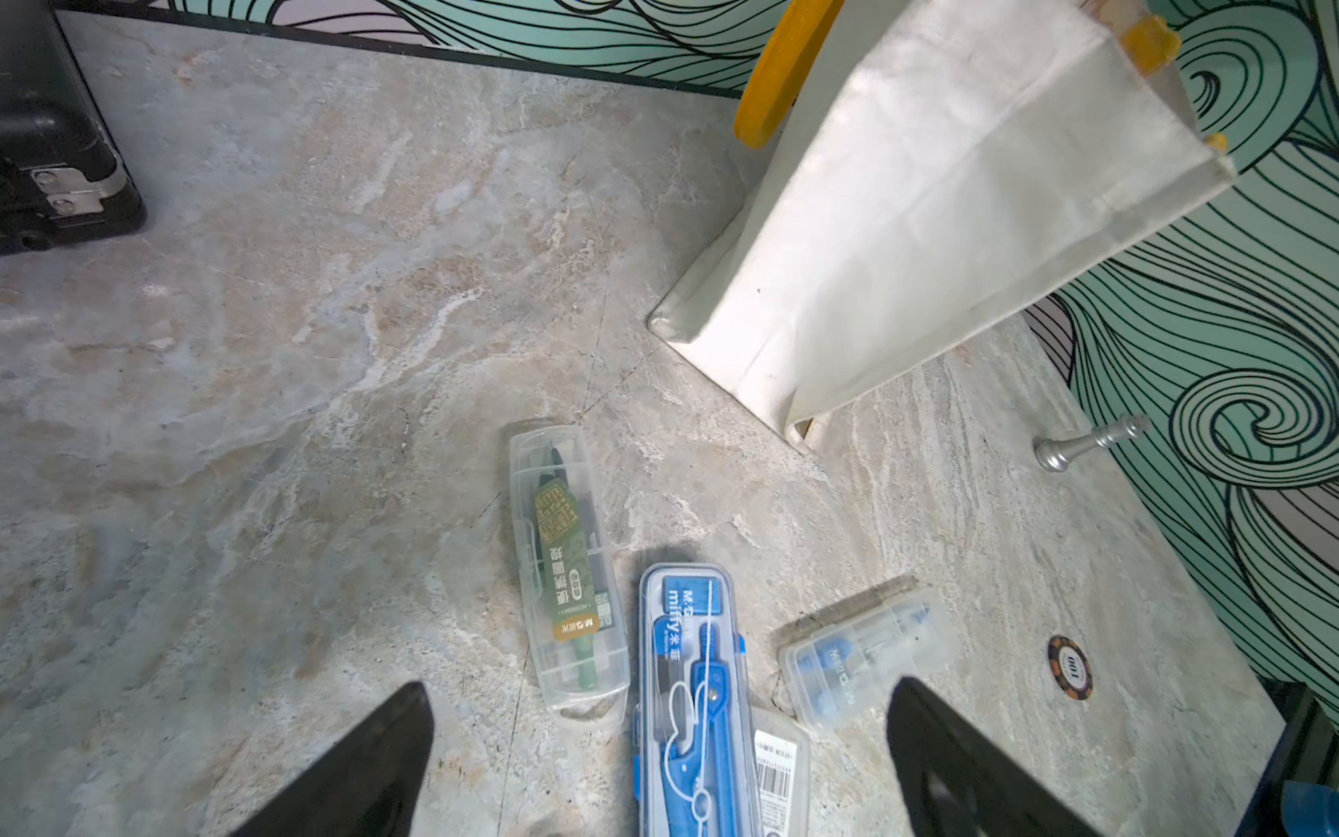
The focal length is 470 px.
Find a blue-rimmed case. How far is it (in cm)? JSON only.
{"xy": [685, 620], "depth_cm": 23.8}
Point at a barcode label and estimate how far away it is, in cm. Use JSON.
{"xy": [774, 751], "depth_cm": 23.2}
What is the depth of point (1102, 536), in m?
0.43
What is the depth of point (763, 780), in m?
0.23
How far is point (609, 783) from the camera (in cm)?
21.8
